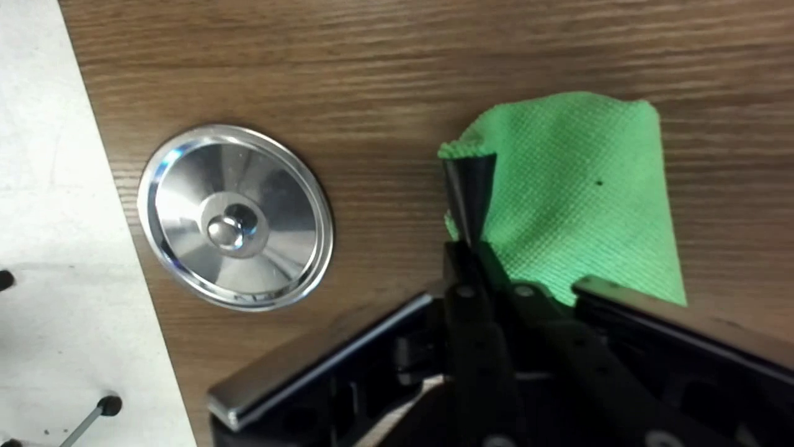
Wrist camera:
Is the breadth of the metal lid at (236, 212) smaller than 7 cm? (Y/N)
N

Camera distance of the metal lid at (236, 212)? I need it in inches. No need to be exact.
9 in

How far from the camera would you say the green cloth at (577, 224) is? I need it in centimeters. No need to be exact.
17 cm

